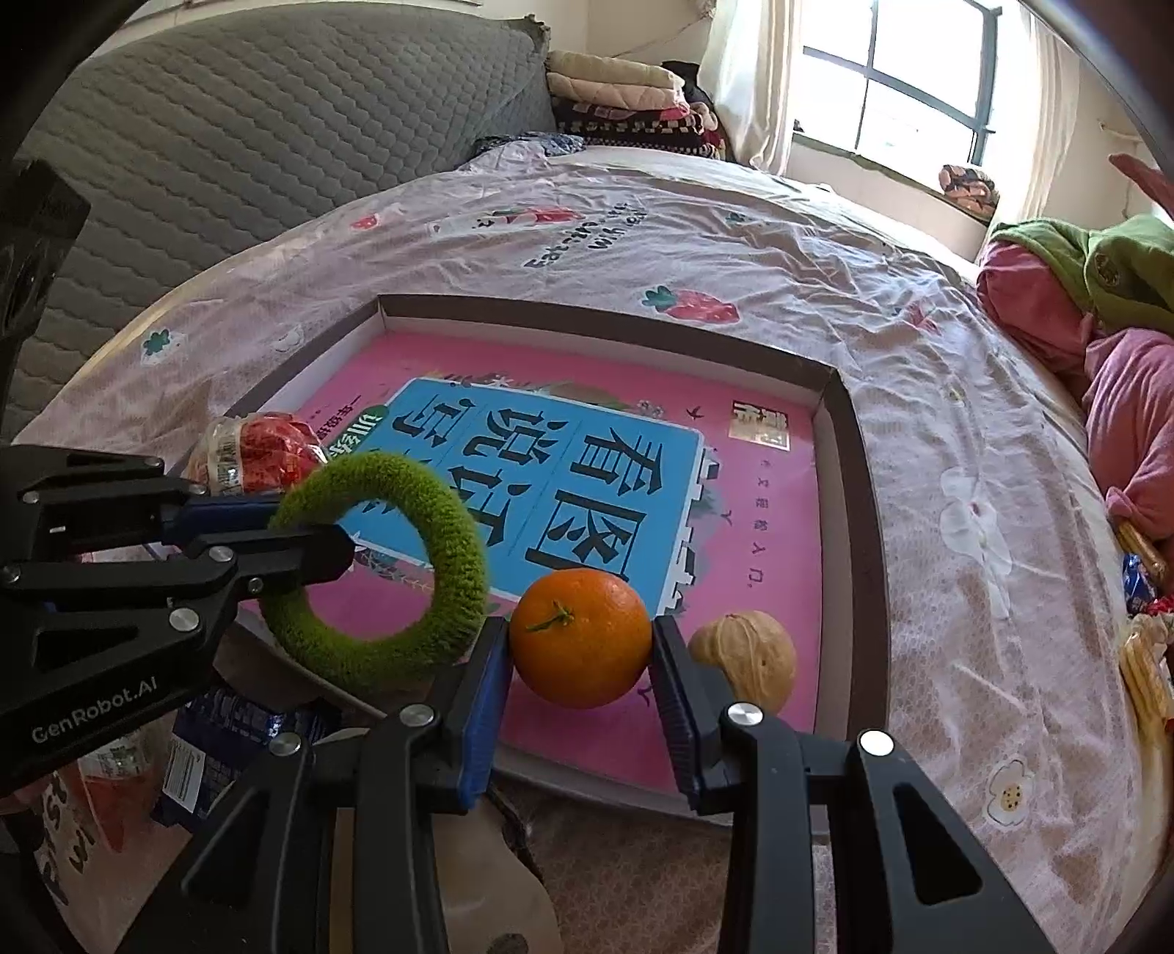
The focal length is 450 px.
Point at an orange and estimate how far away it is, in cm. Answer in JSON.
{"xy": [580, 635], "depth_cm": 10.6}
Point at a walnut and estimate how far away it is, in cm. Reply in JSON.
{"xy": [745, 661], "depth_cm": 11.1}
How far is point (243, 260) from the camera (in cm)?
45.3
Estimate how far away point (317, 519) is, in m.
0.12
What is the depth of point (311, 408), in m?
0.23
